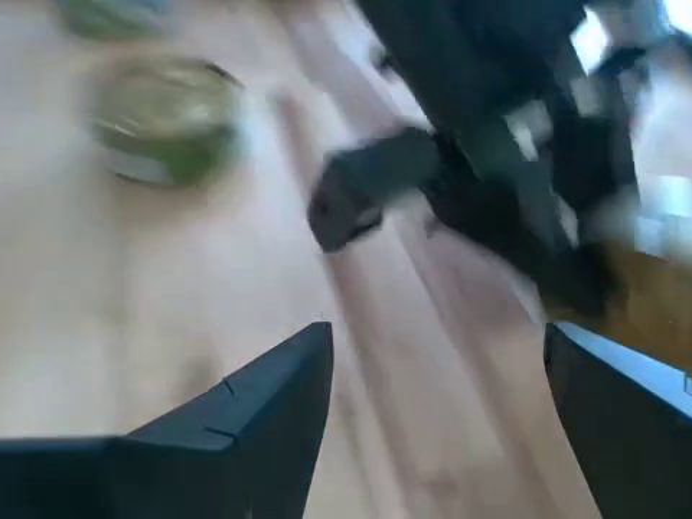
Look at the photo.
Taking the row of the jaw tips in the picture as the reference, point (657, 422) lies below it.
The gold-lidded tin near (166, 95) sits 241 mm from the gripper's fingertips.
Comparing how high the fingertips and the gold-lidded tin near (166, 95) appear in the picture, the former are lower.
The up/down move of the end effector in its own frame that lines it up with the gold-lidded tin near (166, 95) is 50 mm up.
